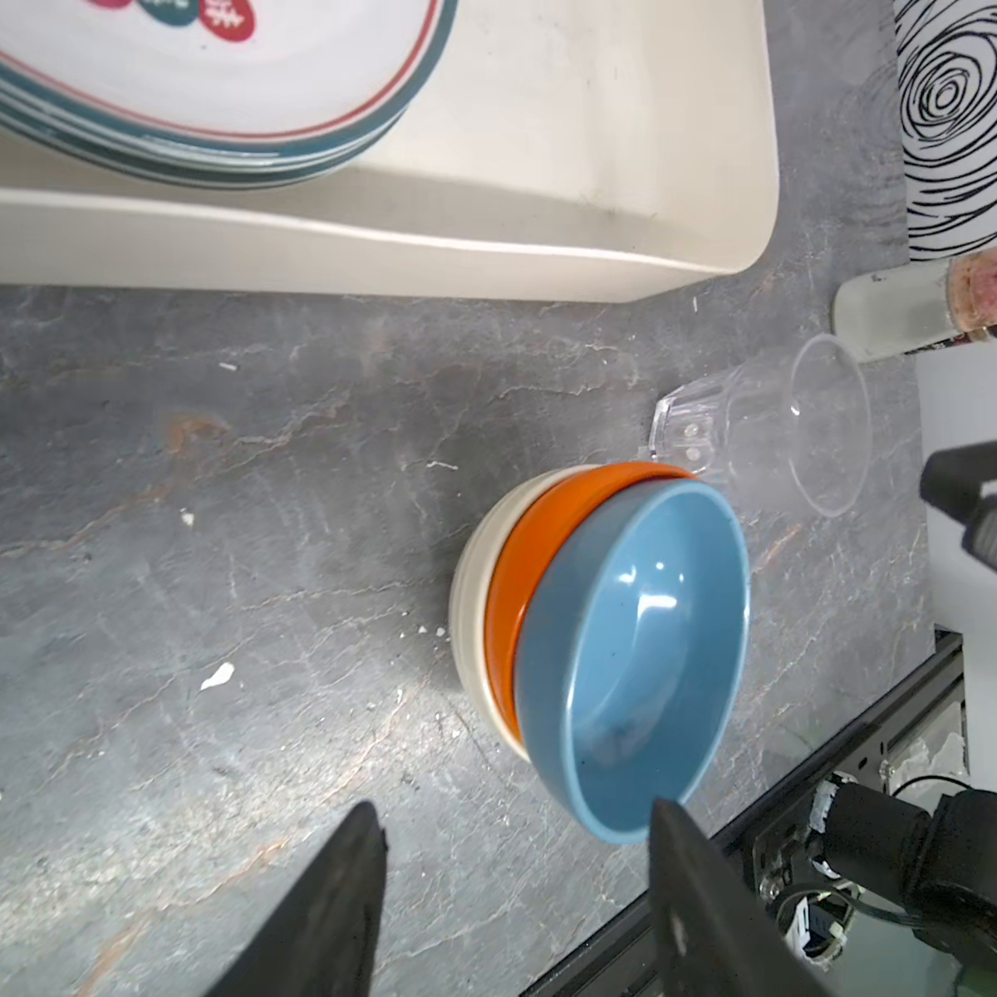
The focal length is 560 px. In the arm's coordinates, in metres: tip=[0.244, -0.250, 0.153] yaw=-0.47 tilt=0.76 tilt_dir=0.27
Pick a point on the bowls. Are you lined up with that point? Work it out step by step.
Bowls: at (626, 645)
Spot straight below the gripper: (291, 653)
Error right in the image: about 0.124 m
Error up in the image: about -0.003 m
Image right, in the arm's axes = (cos(yaw), sin(yaw)) = (cos(-0.47), sin(-0.47)) = (0.892, -0.453)
Image up, in the arm's axes = (-sin(yaw), cos(yaw)) = (0.453, 0.892)
Move = error right * image right + error up * image up = 0.124 * (0.892, -0.453) + (-0.003) * (0.453, 0.892) = (0.109, -0.059) m
New position = tip + move = (0.244, -0.250) + (0.109, -0.059) = (0.353, -0.309) m
Distance to move = sqrt(0.109^2 + (-0.059)^2) = 0.124 m
Lined up (within 0.02 m)? 0.124 >= 0.02, so no
